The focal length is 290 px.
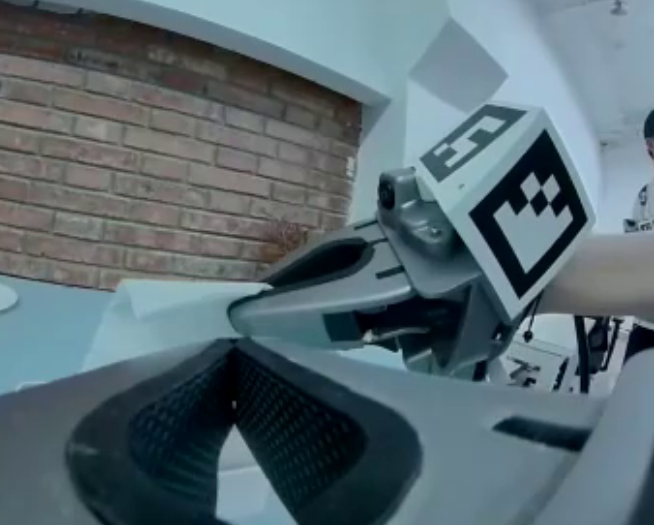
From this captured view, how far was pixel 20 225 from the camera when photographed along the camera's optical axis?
0.41m

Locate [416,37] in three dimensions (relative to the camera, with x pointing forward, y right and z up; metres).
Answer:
(0.756, 0.321, 0.648)

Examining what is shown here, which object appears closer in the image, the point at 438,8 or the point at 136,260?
the point at 136,260

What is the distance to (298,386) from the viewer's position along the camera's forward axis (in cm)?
8.2

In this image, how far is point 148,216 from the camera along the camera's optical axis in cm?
59.9

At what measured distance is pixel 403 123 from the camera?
833 mm

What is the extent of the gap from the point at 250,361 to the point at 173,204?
65.5 centimetres

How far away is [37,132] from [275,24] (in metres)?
0.65

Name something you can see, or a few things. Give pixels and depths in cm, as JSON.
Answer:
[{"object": "tissue", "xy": [157, 314], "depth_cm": 14.3}]

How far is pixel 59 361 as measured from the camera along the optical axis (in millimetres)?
287

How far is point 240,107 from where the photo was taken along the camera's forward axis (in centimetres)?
68.7

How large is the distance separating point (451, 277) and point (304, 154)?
79.4 cm

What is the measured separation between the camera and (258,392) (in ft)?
0.32

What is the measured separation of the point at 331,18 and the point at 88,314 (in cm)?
96.4

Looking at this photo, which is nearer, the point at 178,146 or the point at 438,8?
the point at 178,146

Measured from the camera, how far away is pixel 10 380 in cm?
21.1

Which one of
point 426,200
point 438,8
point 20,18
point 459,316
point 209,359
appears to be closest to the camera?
point 209,359

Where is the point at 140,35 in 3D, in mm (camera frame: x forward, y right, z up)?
(474, -426, 554)
